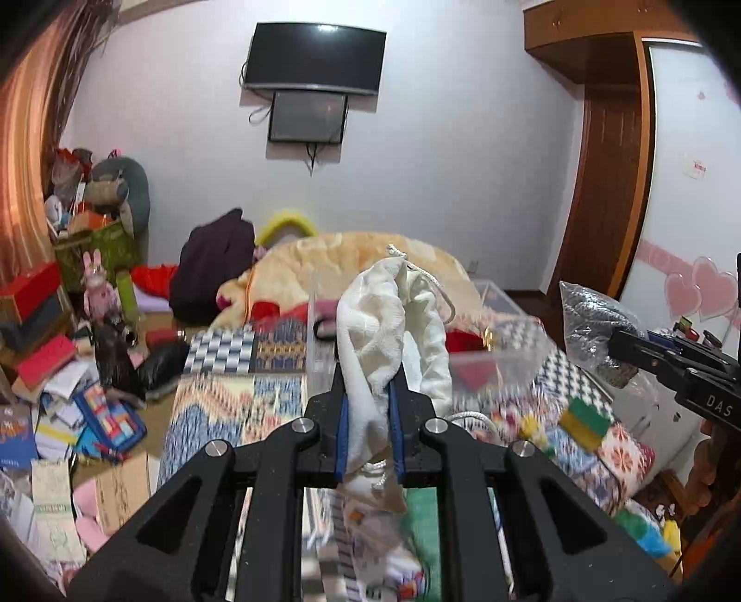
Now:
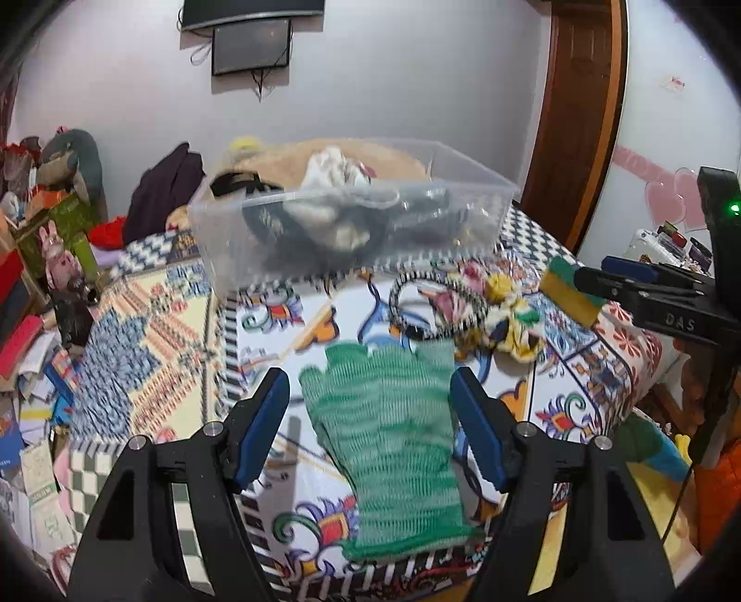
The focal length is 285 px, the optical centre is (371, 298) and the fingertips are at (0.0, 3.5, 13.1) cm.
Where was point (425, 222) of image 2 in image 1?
[475, 362]
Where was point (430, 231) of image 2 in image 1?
[479, 373]
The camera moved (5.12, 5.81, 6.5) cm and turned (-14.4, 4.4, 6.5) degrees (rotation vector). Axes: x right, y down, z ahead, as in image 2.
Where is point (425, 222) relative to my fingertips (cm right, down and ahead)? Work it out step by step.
Match in image 1: (475, 362)
Lens distortion: too large to triangulate
Estimated depth ≈ 20.9 cm
Right of the camera ≈ 4.1 cm
Down from the camera ≈ -5.9 cm
From the fingertips = (right, down, depth) - fingertips = (4.1, -5.9, 20.9) - (0.0, 3.5, 13.1) = (4.1, -9.4, 7.8) cm
If I closed now, would that point be between the fingertips? no
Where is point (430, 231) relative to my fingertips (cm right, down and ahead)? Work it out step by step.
Match in image 1: (479, 373)
Lens distortion: too large to triangulate
Estimated depth ≈ 21.7 cm
Right of the camera ≈ 4.7 cm
Down from the camera ≈ -5.3 cm
From the fingertips = (right, down, depth) - fingertips = (4.7, -5.3, 21.7) - (0.0, 3.5, 13.1) = (4.7, -8.8, 8.6) cm
If I closed now, would that point be between the fingertips? no
